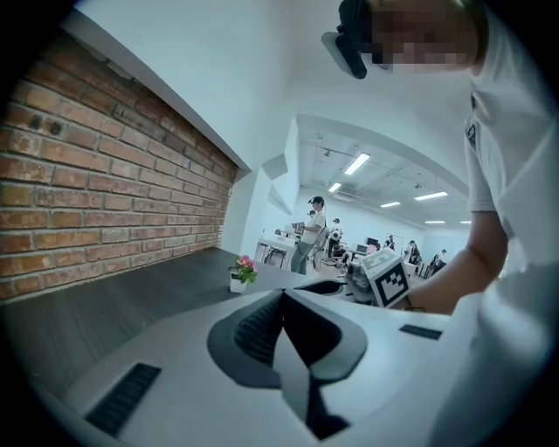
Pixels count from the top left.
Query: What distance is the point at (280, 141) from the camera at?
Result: It's 3.2 ft away.
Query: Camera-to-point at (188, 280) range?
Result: Looks like 1.5 ft.
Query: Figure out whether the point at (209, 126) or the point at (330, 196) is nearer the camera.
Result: That's the point at (209, 126).
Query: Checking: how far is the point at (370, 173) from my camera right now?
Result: It's roughly 10.5 ft from the lens.
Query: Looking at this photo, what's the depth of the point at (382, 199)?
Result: Roughly 12.9 ft from the viewpoint.
